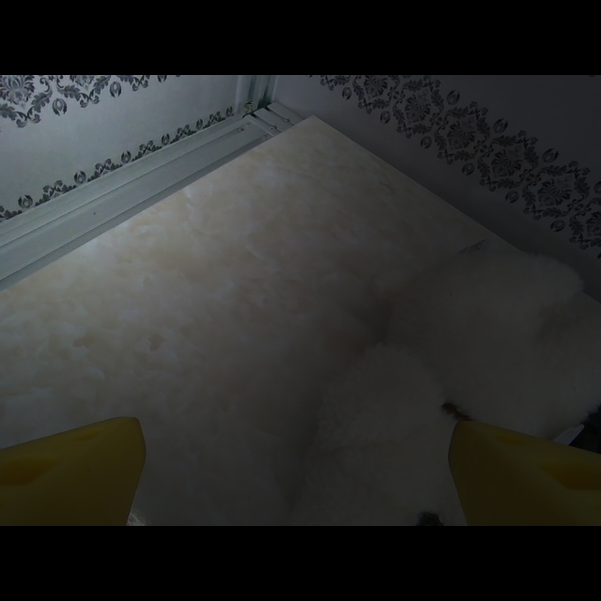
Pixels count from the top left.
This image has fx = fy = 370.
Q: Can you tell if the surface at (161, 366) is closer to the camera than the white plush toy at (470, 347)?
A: nope
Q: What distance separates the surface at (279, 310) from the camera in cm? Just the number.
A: 31.7
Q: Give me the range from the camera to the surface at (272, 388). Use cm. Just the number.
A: 27.8
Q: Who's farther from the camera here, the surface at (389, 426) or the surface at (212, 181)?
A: surface at (212, 181)
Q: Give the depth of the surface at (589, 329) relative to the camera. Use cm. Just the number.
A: 21.1
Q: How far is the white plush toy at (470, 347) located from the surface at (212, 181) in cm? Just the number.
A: 29.6
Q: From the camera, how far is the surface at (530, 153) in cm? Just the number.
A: 39.2
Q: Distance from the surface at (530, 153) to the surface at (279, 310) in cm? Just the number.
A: 32.3
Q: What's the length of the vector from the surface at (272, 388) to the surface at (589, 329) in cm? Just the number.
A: 20.4
